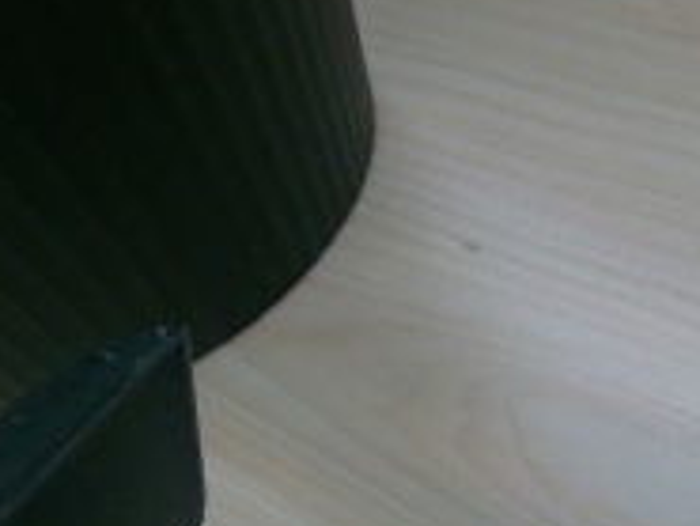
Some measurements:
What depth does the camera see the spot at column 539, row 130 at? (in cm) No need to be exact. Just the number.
27

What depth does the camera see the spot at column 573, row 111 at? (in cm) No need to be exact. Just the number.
27

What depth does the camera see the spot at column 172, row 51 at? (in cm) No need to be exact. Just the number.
18

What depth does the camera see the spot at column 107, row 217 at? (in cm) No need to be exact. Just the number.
19

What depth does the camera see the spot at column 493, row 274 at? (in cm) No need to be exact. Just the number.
24

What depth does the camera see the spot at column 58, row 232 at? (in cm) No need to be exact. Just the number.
19

